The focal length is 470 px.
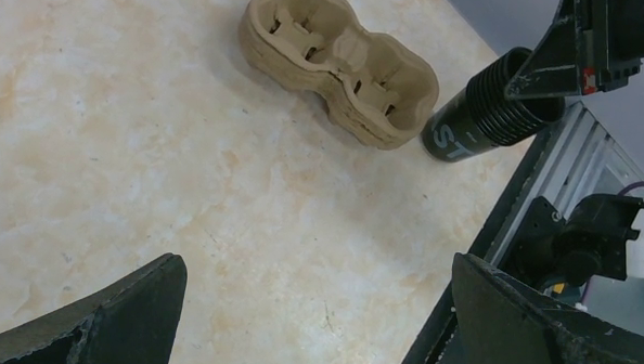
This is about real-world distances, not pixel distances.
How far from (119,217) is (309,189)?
0.192m

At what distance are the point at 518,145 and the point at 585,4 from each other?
322 mm

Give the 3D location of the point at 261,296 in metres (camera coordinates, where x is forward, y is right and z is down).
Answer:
(0.447, -0.058, 0.111)

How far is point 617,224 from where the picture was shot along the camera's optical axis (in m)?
0.475

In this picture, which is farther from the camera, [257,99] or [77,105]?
[257,99]

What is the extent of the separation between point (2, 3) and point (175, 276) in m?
0.430

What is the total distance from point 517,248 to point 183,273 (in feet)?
1.742

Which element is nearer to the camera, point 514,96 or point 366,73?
point 514,96

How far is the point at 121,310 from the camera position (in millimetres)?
101

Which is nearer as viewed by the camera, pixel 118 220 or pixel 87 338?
pixel 87 338

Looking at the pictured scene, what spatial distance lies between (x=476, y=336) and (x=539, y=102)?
1.461 feet

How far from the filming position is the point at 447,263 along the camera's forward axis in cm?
55.3

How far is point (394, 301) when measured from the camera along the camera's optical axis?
506 millimetres

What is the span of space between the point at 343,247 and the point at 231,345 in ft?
0.506

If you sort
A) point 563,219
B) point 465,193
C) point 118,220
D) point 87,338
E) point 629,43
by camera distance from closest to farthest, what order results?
1. point 87,338
2. point 629,43
3. point 118,220
4. point 465,193
5. point 563,219

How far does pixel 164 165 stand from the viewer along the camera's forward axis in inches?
17.57

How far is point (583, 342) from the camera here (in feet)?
0.257

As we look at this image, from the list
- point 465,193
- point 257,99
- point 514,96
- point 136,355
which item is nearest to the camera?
point 136,355

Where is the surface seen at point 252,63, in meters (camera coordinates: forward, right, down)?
(0.498, -0.074, -0.124)

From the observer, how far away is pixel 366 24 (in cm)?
61.6

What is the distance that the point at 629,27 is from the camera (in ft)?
1.168

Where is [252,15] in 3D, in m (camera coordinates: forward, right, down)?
(0.447, -0.066, -0.156)

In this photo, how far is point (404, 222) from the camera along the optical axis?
1.789 feet
